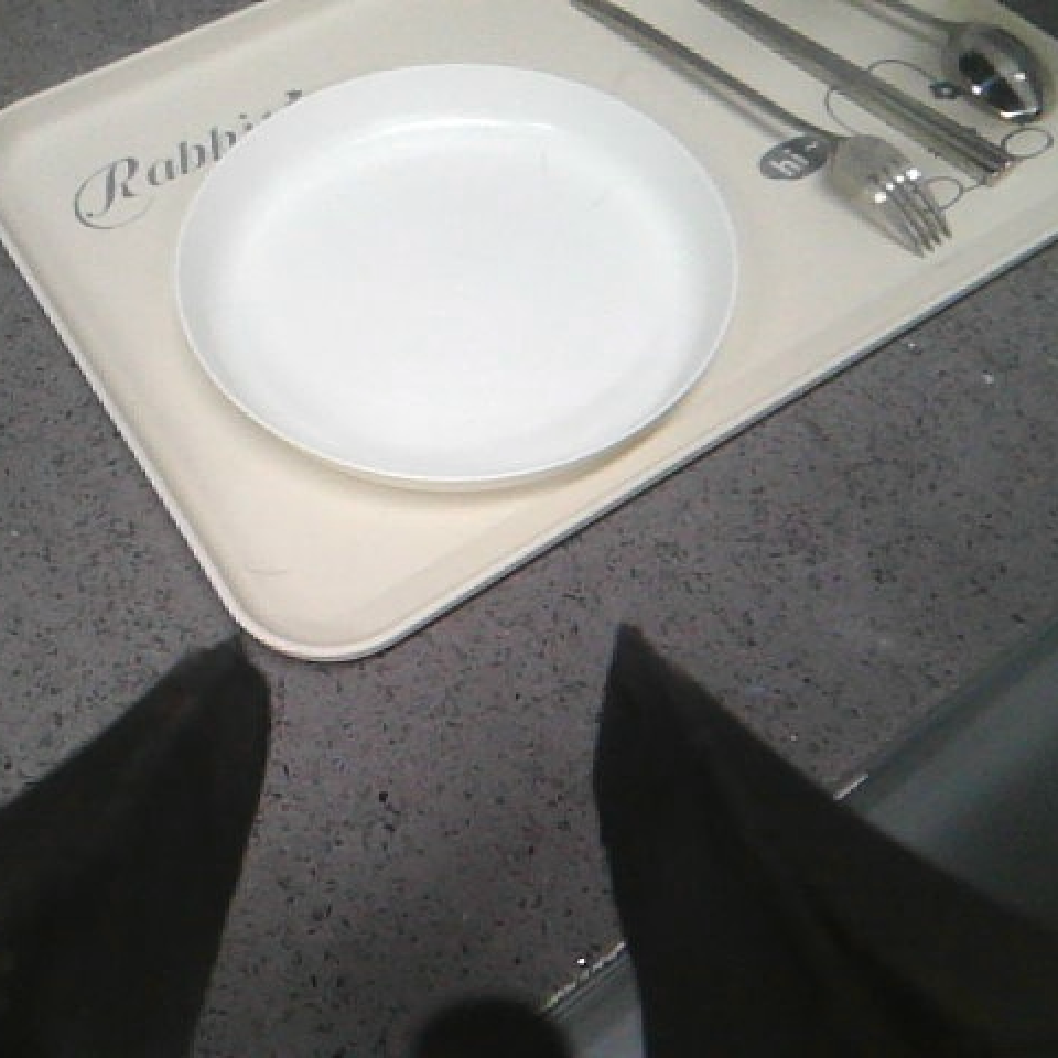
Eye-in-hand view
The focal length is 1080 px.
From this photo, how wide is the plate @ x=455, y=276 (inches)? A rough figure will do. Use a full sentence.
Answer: The plate @ x=455, y=276 is roughly 7 inches across.
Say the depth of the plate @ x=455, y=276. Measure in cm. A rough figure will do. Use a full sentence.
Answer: From the viewpoint of this photo, the plate @ x=455, y=276 is 37 centimetres away.
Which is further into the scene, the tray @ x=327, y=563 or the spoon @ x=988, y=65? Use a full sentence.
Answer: Given the tray @ x=327, y=563 and the spoon @ x=988, y=65, the farther one from the lens is the spoon.
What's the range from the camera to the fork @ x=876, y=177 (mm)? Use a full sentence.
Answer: From the lens, the fork @ x=876, y=177 is about 382 millimetres away.
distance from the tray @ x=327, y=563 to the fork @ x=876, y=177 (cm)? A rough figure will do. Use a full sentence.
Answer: The tray @ x=327, y=563 and the fork @ x=876, y=177 are 24 centimetres apart.
